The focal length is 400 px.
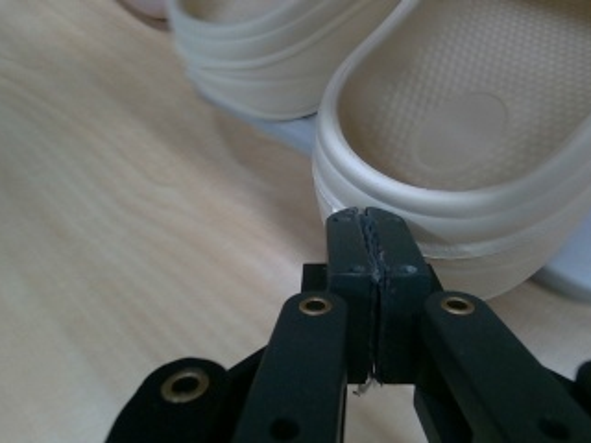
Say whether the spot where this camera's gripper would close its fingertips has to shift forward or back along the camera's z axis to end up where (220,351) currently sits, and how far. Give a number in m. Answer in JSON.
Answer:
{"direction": "forward", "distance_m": 0.045}

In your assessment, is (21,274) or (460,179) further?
(21,274)

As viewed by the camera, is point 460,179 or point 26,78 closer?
point 460,179

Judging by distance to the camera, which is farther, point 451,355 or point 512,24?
point 512,24

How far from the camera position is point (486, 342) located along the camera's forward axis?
2.36 inches

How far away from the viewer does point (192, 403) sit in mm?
55

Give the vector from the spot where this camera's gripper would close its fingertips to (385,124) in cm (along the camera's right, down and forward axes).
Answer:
(1.0, -3.8, 1.6)

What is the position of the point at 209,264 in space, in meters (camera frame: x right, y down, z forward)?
(-0.036, 0.019, 0.177)

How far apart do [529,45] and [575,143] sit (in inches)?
2.29

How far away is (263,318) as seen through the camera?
15.9 cm

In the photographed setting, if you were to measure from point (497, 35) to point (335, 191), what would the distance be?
0.310 feet

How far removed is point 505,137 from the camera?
114 mm

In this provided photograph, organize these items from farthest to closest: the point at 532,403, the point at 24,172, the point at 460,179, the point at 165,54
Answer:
the point at 165,54
the point at 24,172
the point at 460,179
the point at 532,403

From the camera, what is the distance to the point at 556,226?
0.098m

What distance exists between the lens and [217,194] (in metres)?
0.194

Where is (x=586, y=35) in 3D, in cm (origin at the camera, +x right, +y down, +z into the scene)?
(10.7, -6.8, 13.8)

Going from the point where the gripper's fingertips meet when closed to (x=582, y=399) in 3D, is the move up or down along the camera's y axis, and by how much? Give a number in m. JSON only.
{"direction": "down", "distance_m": 0.018}

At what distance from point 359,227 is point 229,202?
10.8cm

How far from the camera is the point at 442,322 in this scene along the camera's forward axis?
0.065 metres

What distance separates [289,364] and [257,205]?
13.2cm

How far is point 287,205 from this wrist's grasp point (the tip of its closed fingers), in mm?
75

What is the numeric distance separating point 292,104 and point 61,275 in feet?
0.430

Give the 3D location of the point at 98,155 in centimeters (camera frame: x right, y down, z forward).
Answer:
(-10.6, -3.5, 22.6)

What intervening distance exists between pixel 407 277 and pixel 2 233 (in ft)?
0.717

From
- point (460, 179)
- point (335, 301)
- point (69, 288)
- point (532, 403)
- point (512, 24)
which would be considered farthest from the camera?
point (69, 288)

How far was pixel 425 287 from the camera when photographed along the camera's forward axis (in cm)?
7.4

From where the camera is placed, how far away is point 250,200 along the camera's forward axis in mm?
188
